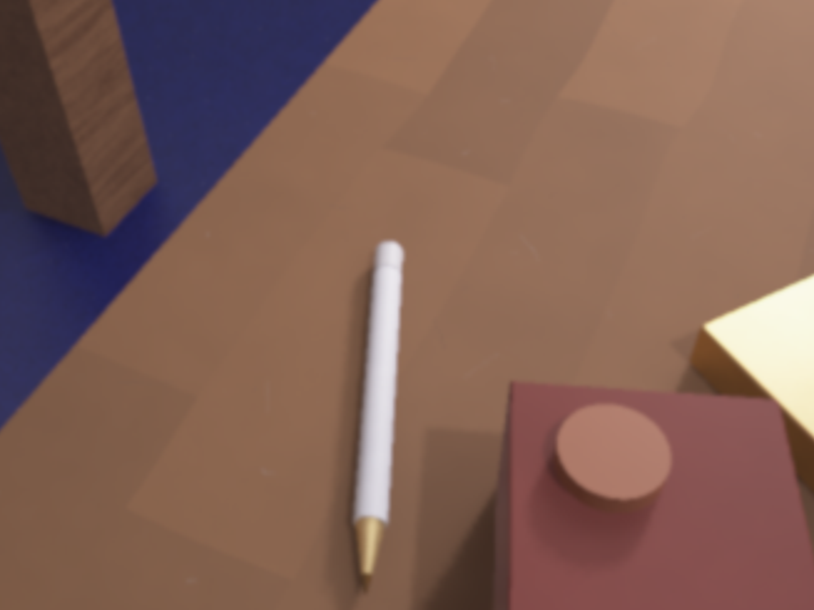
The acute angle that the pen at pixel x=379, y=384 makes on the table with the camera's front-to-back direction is 2 deg.
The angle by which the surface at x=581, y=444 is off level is 0 deg.
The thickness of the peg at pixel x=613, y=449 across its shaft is 2.5 cm.
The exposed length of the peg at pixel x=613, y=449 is 0.6 cm.
